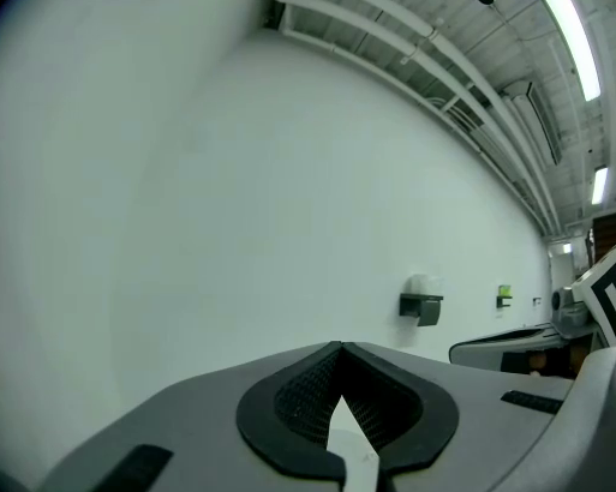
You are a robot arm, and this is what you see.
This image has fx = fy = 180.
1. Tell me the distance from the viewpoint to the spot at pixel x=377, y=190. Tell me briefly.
That's 74.4 centimetres.
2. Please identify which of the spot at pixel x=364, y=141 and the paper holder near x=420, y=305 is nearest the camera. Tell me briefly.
Looks like the paper holder near x=420, y=305.
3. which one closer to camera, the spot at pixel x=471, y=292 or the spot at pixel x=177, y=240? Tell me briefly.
the spot at pixel x=177, y=240
